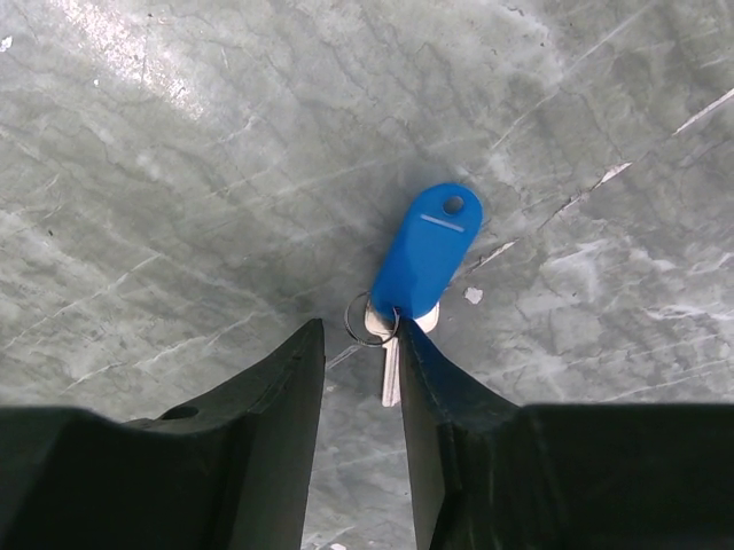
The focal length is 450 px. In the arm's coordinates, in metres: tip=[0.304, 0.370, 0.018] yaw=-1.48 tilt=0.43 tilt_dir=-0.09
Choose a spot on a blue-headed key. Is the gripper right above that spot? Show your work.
Blue-headed key: at (442, 222)
Where the gripper would land: (359, 324)
Gap right in the picture ≈ 0.024 m
Gap up in the picture ≈ 0.038 m
Picture right, in the arm's axes = (cos(yaw), sin(yaw)) = (cos(-1.48), sin(-1.48)) = (0.091, -0.996)
Picture up, in the arm's axes = (-sin(yaw), cos(yaw)) = (0.996, 0.091)
Move = gap right × picture right + gap up × picture up = 0.024 × (0.091, -0.996) + 0.038 × (0.996, 0.091) = (0.040, -0.020) m
Target = tip + move = (0.304, 0.370) + (0.040, -0.020) = (0.344, 0.350) m
Length of the move = √(0.040² + (-0.020)²) = 0.045 m
Lined up (within 0.02 m)? 0.045 ≥ 0.02, so no
